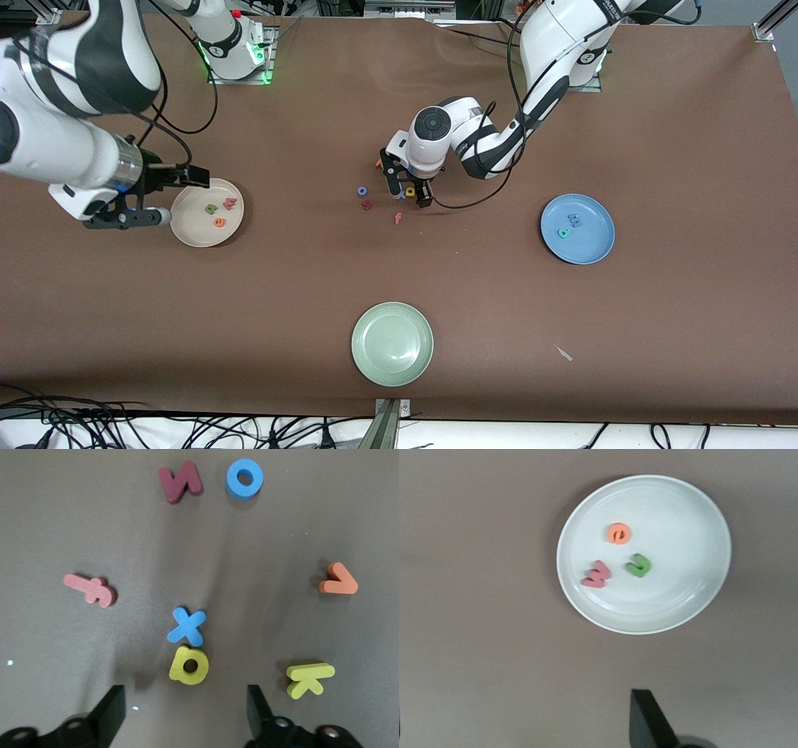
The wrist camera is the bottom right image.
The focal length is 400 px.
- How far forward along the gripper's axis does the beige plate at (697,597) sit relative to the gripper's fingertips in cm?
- Estimated 30.9cm.
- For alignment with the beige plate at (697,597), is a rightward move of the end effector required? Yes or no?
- Yes.
